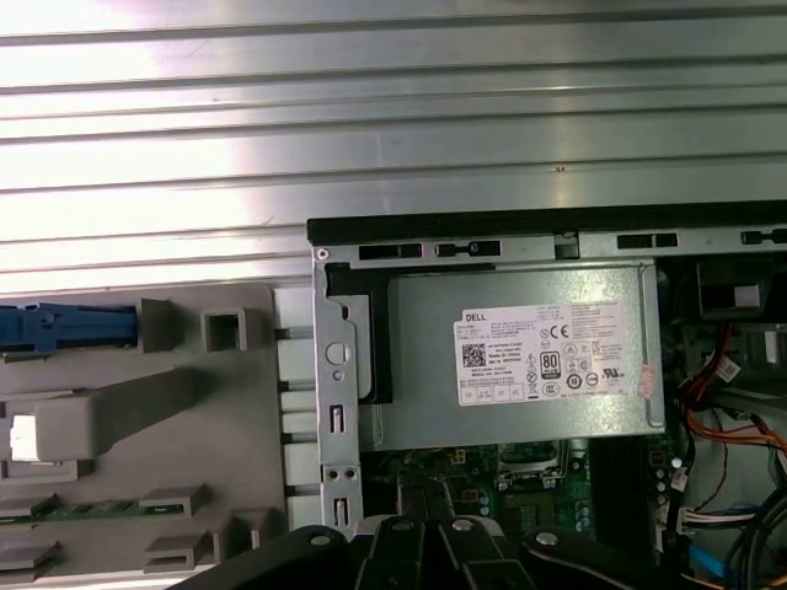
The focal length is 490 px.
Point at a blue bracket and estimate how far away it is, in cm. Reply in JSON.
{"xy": [42, 328], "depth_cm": 23.6}
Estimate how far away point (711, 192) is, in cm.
38.0
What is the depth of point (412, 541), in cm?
10.5
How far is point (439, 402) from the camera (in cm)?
21.4
